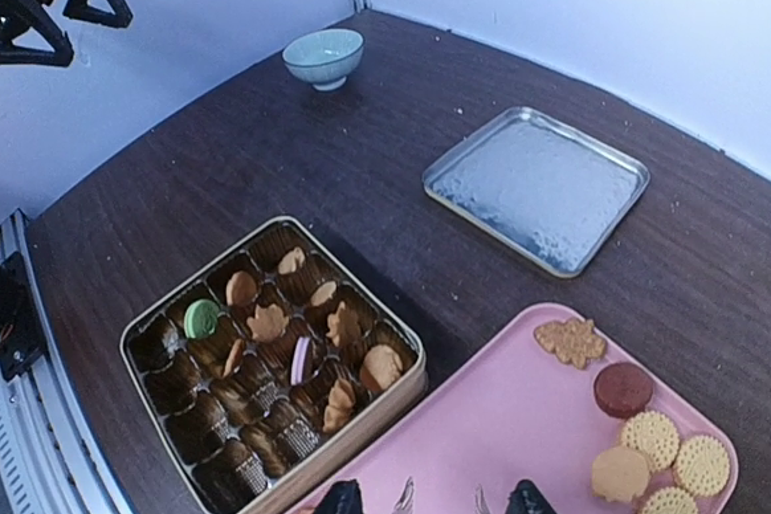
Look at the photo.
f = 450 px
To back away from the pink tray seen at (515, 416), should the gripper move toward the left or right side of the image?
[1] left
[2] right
1
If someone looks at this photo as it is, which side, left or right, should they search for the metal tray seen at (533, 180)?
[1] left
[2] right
2
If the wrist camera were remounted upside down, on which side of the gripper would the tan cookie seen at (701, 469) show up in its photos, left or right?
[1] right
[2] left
2
